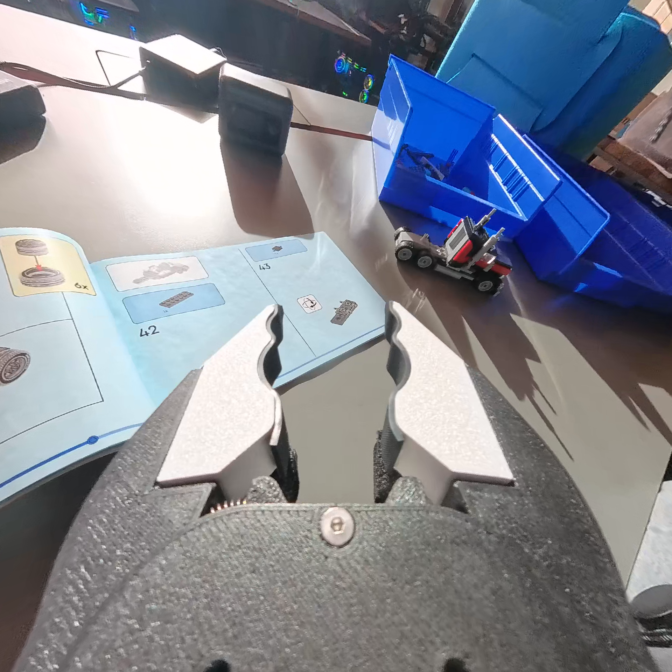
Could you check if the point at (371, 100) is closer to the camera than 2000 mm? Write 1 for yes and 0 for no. 0
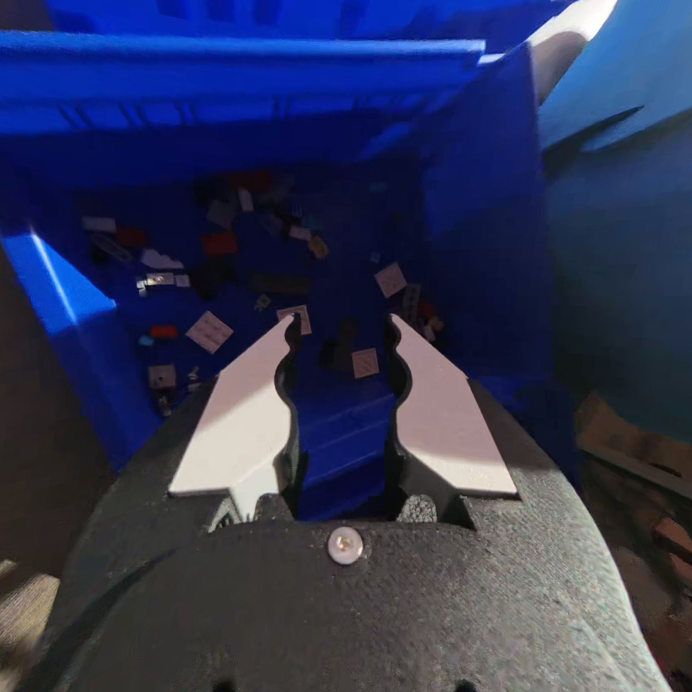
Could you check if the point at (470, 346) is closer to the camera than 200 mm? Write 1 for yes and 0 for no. 0
